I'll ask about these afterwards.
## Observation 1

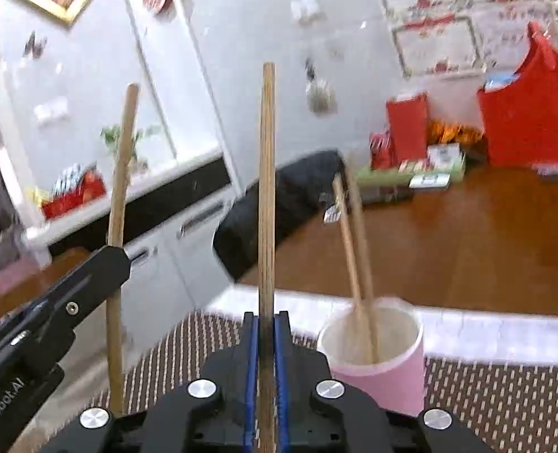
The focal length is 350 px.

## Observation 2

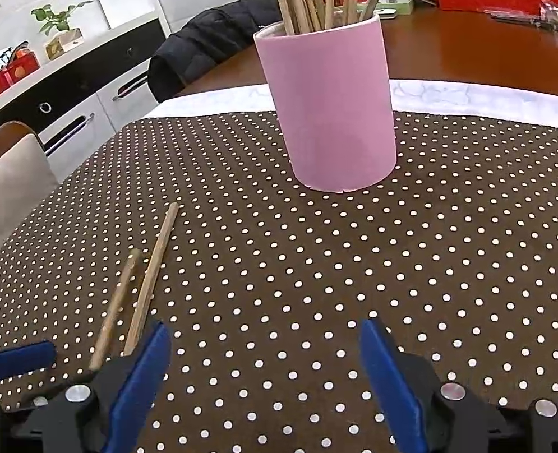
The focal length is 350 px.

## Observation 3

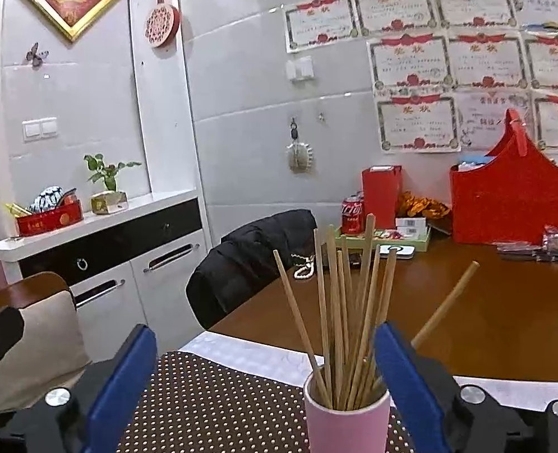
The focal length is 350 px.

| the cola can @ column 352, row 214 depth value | 106.2 cm. |
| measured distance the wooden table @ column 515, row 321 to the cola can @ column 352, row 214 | 63.9 cm. |
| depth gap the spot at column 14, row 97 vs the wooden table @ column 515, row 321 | 55.4 cm. |
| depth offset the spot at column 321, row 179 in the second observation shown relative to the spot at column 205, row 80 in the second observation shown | -30.9 cm. |
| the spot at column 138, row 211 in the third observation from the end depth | 119.4 cm. |
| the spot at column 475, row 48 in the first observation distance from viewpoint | 80.7 cm. |
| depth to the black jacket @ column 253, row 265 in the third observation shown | 89.0 cm. |
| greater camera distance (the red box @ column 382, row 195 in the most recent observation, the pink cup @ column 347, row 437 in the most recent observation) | The red box. |
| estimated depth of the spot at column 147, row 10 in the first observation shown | 135.7 cm. |
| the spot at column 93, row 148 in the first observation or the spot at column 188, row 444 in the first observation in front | The spot at column 188, row 444 in the first observation. |
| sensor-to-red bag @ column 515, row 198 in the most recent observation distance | 77.4 cm. |
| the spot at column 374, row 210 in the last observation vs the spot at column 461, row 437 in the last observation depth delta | 98.8 cm. |
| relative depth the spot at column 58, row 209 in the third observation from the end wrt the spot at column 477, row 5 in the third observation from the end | 31.0 cm. |
